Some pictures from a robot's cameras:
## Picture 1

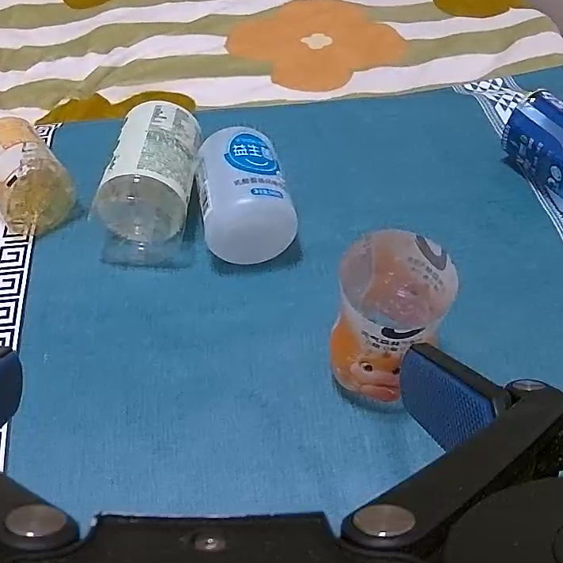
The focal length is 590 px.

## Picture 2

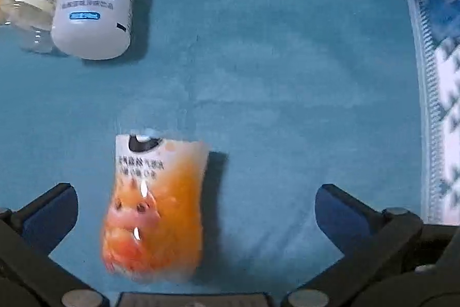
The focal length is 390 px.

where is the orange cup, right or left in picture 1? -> right
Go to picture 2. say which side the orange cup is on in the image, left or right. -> left
